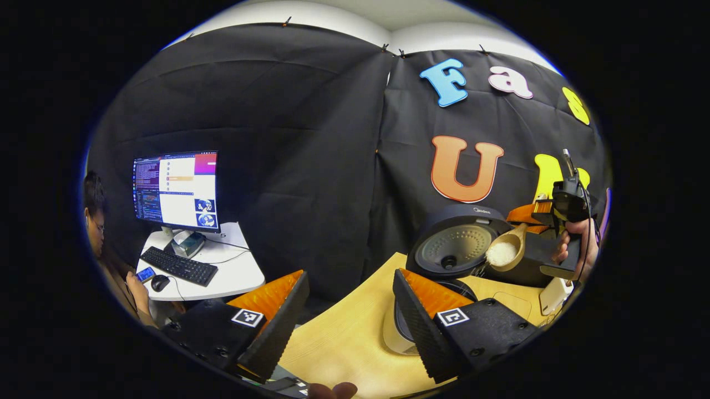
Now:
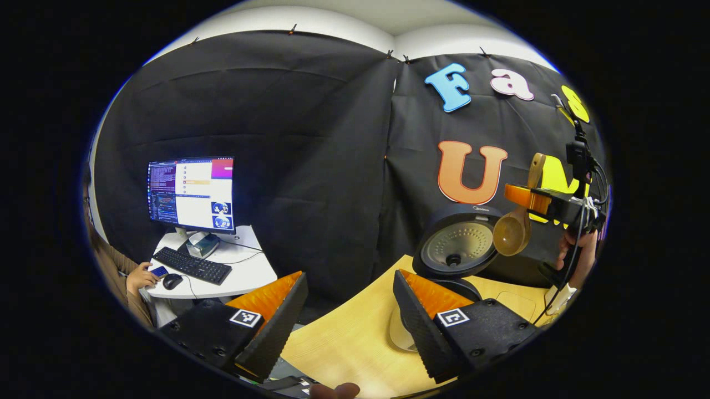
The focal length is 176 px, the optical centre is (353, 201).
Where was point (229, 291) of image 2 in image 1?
[216, 292]
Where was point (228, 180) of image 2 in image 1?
[212, 176]
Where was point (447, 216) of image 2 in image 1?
[447, 219]
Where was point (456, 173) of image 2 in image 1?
[450, 169]
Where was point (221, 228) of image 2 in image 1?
[205, 226]
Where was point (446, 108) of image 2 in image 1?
[441, 103]
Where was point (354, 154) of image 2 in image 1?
[344, 148]
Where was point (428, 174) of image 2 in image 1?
[421, 169]
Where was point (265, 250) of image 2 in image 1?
[252, 248]
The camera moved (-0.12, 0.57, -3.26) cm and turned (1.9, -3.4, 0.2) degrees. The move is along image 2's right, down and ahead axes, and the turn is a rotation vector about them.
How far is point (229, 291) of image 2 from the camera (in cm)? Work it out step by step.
In image 1: (216, 292)
Lens distortion: too large to triangulate
Depth by eye ≈ 36.6 cm
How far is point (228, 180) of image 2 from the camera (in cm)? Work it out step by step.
In image 1: (212, 176)
Lens distortion: too large to triangulate
Depth by eye ≈ 43.3 cm
